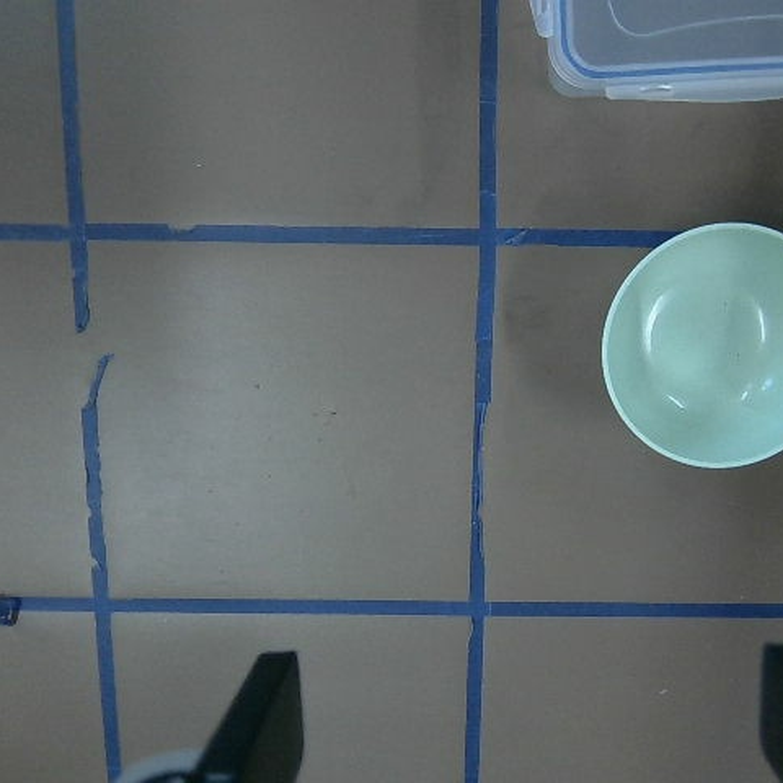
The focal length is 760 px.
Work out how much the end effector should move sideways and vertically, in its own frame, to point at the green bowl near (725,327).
right 14.3 centimeters, up 6.3 centimeters
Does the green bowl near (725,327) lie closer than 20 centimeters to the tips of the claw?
no
